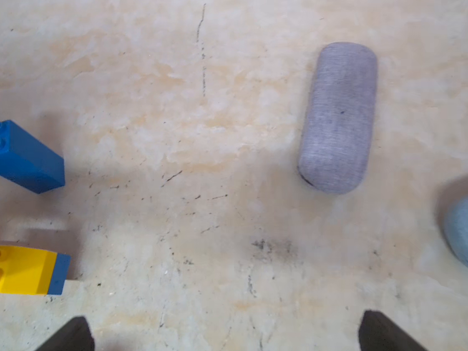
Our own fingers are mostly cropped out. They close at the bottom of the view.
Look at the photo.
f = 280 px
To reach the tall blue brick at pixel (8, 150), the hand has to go left.
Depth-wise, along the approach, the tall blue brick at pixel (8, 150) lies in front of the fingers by 0.163m.
